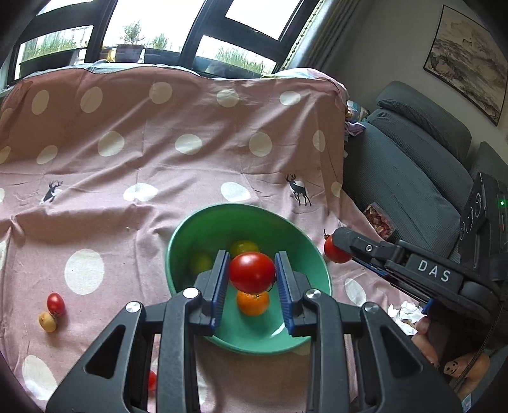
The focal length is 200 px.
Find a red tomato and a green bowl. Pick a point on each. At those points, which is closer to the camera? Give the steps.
Red tomato: at (251, 270), depth ≈ 10.8 cm
Green bowl: at (212, 228), depth ≈ 27.8 cm
Depths: 10.8 < 27.8
Answer: red tomato
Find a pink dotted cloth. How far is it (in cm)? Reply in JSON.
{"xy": [106, 161], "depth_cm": 32.2}
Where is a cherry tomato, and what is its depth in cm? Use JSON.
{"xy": [336, 254], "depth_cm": 15.5}
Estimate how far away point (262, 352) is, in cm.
13.8
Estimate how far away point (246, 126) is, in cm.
53.0
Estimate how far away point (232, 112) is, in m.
0.517
